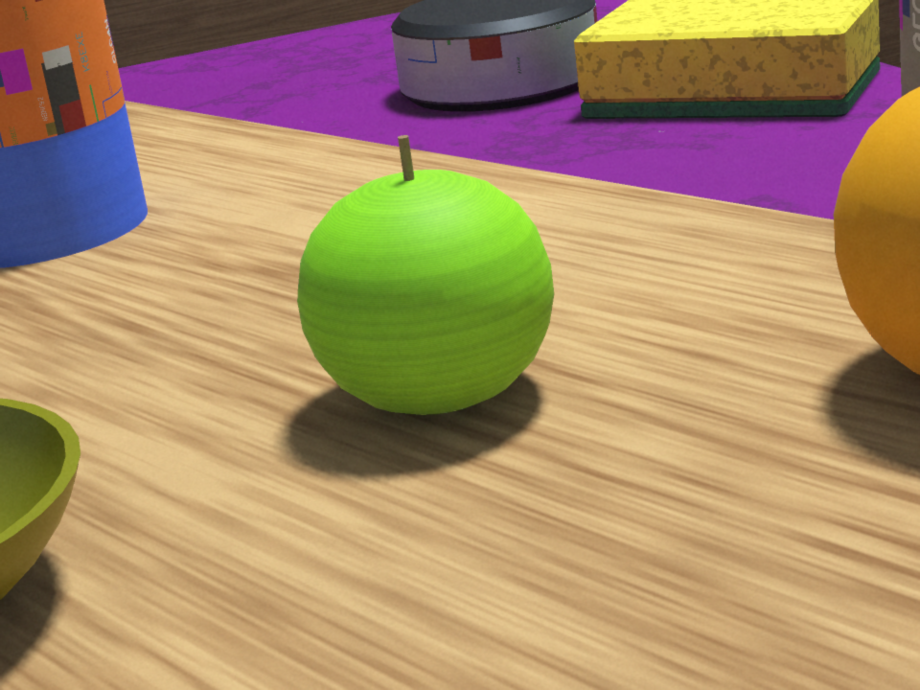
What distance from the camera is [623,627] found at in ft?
0.947

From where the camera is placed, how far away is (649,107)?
0.597 metres

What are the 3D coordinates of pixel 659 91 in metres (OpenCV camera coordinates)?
(0.074, -0.094, 0.593)

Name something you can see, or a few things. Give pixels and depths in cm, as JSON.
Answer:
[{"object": "sponge", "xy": [727, 58], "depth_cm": 57.7}]

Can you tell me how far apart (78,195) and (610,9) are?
351 millimetres

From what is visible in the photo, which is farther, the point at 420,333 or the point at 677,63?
the point at 677,63

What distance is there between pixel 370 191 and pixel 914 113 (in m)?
0.121

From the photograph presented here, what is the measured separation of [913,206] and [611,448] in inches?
3.26

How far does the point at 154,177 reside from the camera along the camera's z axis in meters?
0.610

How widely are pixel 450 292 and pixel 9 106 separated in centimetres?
22.4

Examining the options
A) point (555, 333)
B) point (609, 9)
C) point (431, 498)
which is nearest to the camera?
point (431, 498)

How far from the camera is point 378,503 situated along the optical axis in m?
0.344

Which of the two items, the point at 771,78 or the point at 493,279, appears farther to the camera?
the point at 771,78

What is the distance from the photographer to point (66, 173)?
1.725 ft

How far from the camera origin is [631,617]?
0.291 metres

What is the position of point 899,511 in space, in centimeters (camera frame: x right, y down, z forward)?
(8.6, 3.2, 31.4)

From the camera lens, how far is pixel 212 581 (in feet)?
1.059

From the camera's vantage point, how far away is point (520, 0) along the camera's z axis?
2.163 feet
